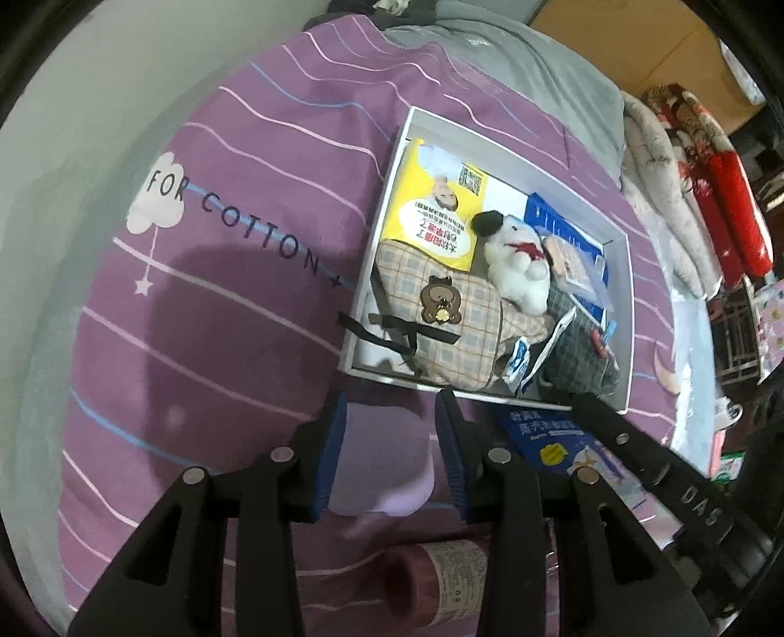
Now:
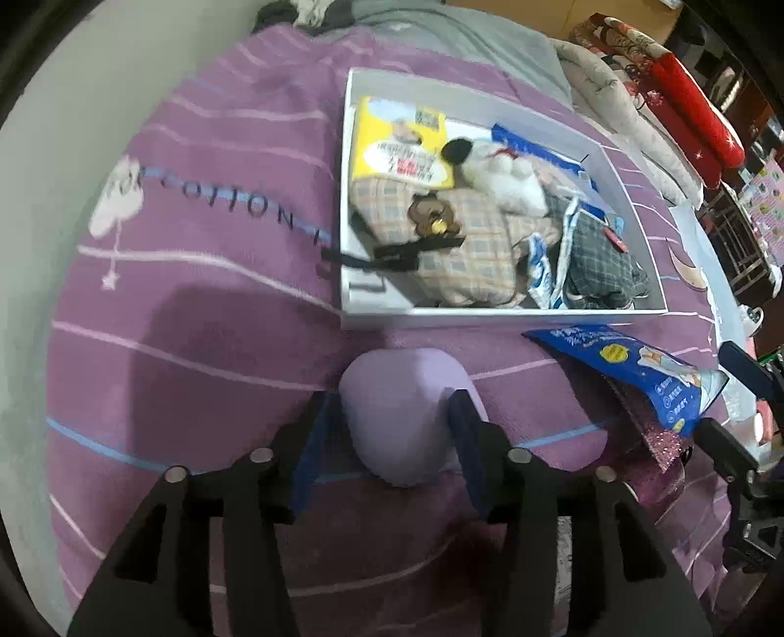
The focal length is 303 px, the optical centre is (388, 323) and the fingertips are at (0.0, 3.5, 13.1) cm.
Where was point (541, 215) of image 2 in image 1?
[538, 314]
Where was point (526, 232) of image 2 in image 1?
[517, 331]
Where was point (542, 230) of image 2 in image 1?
[533, 329]
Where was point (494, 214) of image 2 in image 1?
[494, 312]
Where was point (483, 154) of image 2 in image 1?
[509, 239]
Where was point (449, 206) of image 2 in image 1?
[458, 296]
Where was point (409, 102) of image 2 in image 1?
[460, 155]
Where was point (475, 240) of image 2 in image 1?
[469, 333]
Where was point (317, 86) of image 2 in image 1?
[375, 110]
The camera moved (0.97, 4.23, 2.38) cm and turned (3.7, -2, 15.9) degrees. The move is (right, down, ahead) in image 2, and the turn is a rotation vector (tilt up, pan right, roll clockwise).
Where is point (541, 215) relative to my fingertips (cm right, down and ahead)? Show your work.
In image 1: (538, 314)
Lens distortion: too large to triangulate
Depth by eye: about 15.8 cm
Right of the camera: about 9.3 cm
Down from the camera: about -6.5 cm
From the fingertips = (right, down, depth) - fingertips = (9.3, -6.5, 15.8) - (0.0, 3.5, 13.1) = (9.3, -10.0, 2.7) cm
Between the fingers? no
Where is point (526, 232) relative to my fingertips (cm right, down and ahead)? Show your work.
In image 1: (517, 331)
Lens distortion: too large to triangulate
Depth by eye: about 14.6 cm
Right of the camera: about 7.5 cm
Down from the camera: about -4.9 cm
From the fingertips = (right, down, depth) - fingertips = (7.5, -4.9, 14.6) - (0.0, 3.5, 13.1) = (7.5, -8.4, 1.5) cm
Between the fingers? no
